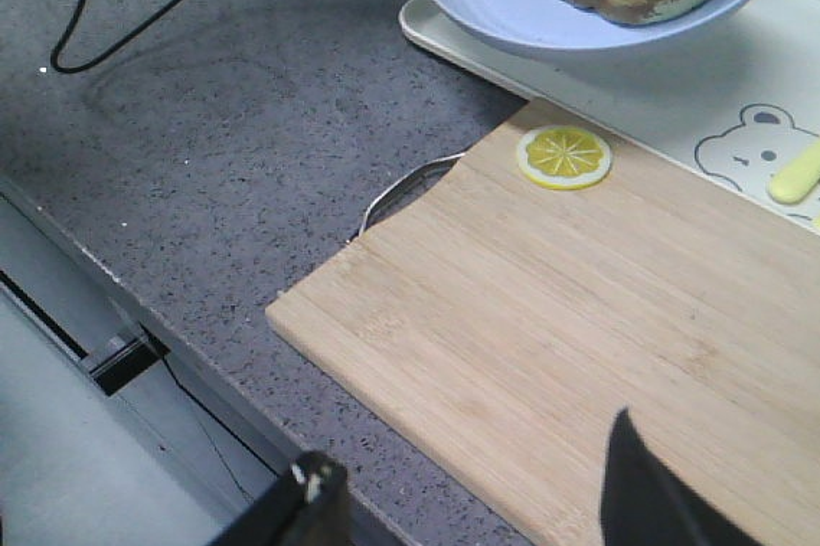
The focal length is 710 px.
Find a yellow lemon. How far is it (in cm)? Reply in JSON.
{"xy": [565, 157], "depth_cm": 43.4}
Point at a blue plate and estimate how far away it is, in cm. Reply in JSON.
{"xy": [510, 10], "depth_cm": 46.6}
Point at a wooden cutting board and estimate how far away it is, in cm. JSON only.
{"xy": [510, 311], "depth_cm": 36.7}
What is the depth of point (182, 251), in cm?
41.2
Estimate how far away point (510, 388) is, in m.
0.340
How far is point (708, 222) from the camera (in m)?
0.406
